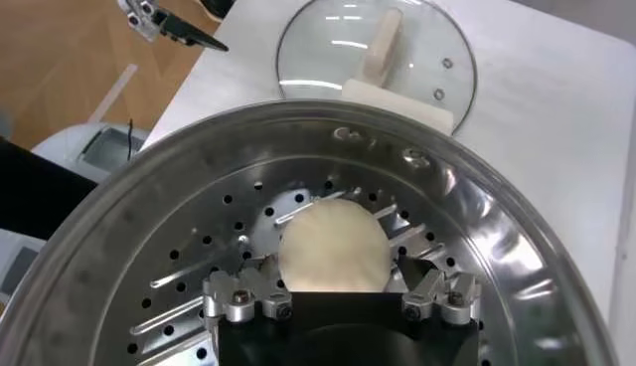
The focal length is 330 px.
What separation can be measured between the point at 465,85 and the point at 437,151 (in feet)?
1.039

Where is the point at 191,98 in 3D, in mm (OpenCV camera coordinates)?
(-177, -119, 445)

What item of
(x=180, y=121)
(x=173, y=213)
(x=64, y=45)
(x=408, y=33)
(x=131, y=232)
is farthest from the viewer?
(x=64, y=45)

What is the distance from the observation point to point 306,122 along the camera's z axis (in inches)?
8.16

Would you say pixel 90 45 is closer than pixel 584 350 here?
No

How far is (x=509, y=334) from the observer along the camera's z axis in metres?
0.216

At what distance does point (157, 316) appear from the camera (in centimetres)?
22.1

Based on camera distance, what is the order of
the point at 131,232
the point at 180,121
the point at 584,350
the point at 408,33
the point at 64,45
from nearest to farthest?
the point at 584,350
the point at 131,232
the point at 180,121
the point at 408,33
the point at 64,45

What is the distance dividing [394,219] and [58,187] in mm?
808

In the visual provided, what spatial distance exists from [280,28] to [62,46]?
1.393 metres

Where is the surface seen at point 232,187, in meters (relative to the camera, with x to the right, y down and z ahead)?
(-0.068, 0.000, 0.249)

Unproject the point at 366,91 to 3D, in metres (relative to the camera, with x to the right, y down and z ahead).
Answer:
(0.029, -0.063, 0.218)

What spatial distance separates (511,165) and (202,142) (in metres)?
0.390

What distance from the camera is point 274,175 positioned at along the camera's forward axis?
0.832ft

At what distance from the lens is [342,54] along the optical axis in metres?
0.467

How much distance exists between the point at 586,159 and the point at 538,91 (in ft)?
0.365

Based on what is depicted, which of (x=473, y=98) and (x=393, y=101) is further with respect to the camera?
(x=473, y=98)

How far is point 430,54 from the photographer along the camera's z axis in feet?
1.544

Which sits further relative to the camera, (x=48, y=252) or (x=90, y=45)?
(x=90, y=45)

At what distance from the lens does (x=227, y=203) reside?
9.78 inches

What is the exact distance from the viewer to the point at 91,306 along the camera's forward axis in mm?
202

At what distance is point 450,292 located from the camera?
154 mm

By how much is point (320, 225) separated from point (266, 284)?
0.058m
